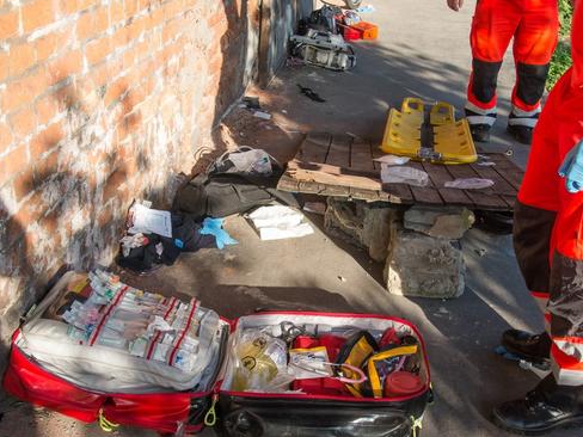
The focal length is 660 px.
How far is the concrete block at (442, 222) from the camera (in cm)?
343.0
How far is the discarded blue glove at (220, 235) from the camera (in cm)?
388.3
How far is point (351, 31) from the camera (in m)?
8.977
